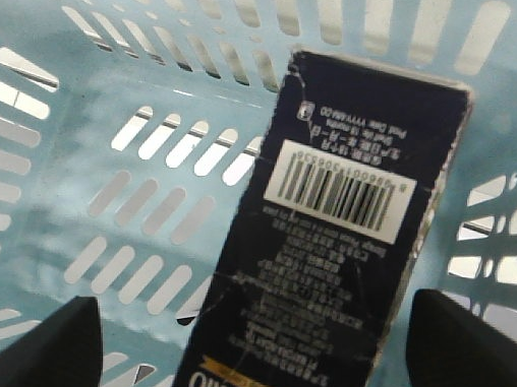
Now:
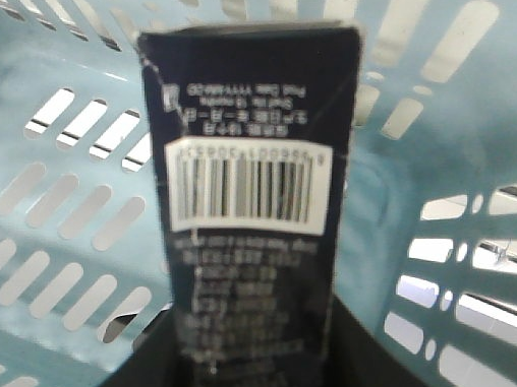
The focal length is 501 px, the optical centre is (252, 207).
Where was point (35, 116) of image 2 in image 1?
[120, 131]
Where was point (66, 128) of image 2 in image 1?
[147, 140]
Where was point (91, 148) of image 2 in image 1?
[167, 156]
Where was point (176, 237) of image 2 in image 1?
moved
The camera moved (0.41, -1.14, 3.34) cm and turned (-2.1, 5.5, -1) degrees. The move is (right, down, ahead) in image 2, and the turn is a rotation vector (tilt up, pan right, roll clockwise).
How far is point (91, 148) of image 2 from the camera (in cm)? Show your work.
Same point in image 1: (167, 156)
Lens distortion: small
Without the rotation = (167, 156) rotated by (2.1, -5.5, 1) degrees = (117, 134)
Disparity in x = 117 - 91 = 26 px
Pixels from centre = 117 - 252 = -135 px
Depth = (focal length * move right - pixels from centre * move ahead) / disparity = (501 * 0.41 - (-135) * 3.34) / 26 = (205.41 - (-450.9)) / 26 = 656.31 / 26 = 25.2 cm
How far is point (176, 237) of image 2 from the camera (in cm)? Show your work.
Same point in image 1: it moved, so can't triangulate
Depth ~ 8.2 cm
